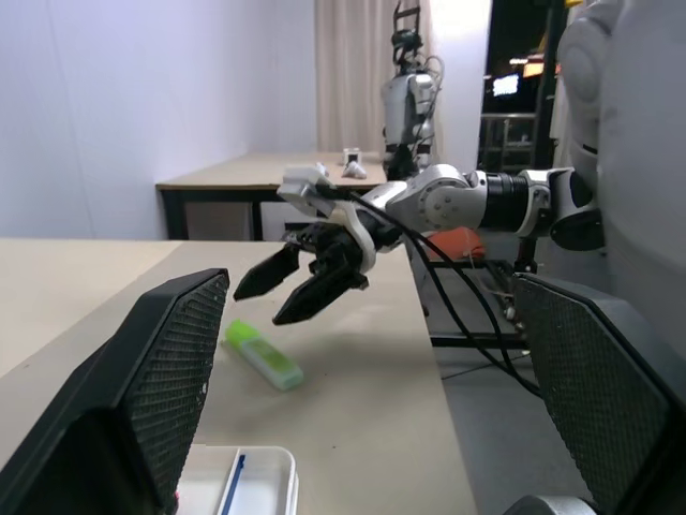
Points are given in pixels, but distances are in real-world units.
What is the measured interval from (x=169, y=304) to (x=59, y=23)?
112.4cm

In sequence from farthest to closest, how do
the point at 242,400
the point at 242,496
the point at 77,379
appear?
1. the point at 242,400
2. the point at 242,496
3. the point at 77,379

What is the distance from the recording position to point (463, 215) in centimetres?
38.8

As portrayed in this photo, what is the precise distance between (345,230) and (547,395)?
11.24 inches

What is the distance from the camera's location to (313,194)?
37.1 centimetres

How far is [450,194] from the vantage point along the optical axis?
0.380 meters

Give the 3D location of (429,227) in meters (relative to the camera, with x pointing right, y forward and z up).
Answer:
(0.082, 0.401, 0.029)

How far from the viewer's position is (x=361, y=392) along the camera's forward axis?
0.359 meters

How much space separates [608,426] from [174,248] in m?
0.796

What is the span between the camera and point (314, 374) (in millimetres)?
382

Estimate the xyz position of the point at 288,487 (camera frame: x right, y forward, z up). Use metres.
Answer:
(-0.032, 0.253, -0.138)

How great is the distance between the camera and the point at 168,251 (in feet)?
2.493

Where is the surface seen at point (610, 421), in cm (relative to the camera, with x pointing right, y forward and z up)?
(4.3, 6.7, -2.6)

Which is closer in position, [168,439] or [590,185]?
[168,439]

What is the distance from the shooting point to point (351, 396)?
0.354 m

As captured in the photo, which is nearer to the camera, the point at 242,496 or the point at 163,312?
the point at 163,312

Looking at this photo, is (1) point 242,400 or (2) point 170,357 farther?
(1) point 242,400

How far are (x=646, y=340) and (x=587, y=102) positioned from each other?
0.306 meters

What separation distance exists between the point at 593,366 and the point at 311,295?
29.8 cm

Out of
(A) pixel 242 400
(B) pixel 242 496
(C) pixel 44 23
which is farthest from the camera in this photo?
(C) pixel 44 23

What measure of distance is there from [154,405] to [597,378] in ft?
0.238

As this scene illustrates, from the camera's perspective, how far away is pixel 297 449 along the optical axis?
11.68 inches

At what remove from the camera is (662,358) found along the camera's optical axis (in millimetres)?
63
